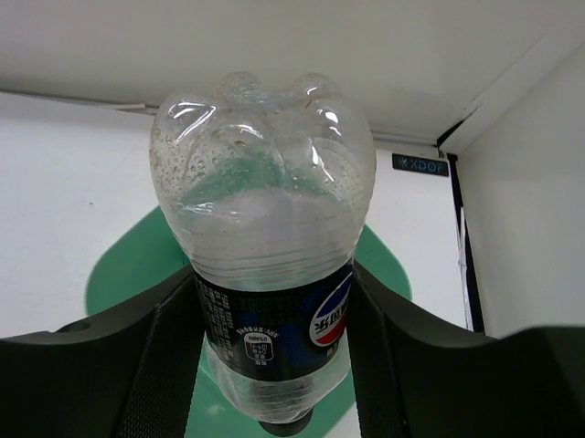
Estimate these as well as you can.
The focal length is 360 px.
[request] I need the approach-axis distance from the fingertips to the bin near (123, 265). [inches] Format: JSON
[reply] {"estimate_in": 2.7}
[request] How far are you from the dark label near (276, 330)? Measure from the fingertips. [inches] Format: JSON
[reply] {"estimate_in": 1.6}
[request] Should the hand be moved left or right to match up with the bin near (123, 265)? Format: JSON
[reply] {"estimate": "left"}
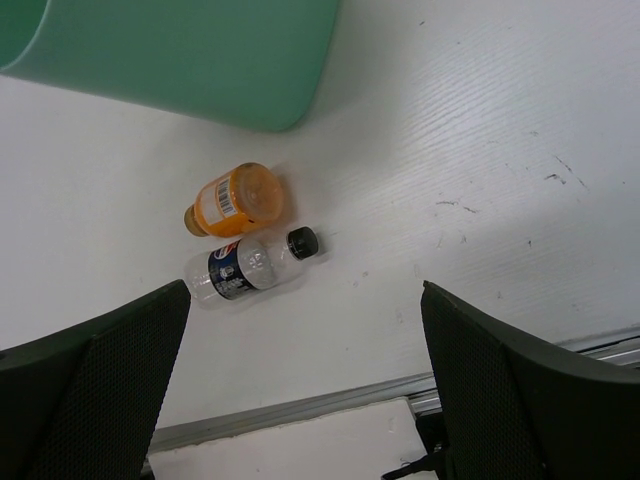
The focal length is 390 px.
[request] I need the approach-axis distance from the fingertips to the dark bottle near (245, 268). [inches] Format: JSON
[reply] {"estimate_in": 5.8}
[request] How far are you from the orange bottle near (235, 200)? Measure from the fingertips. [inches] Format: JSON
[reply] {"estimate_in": 9.1}
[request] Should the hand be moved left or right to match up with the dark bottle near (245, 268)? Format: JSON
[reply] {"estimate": "left"}
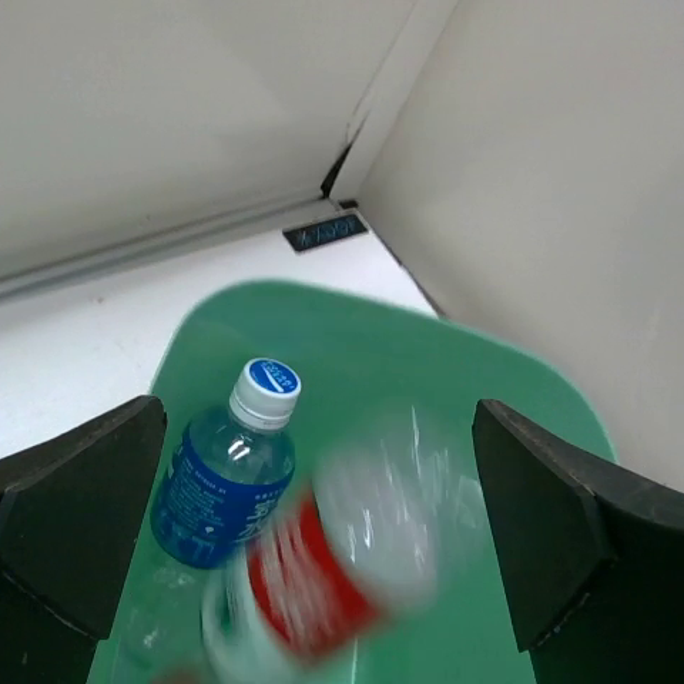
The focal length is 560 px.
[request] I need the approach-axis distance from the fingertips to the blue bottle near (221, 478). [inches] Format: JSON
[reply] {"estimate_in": 1.3}
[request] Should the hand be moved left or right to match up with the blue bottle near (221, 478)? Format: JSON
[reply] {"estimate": "left"}
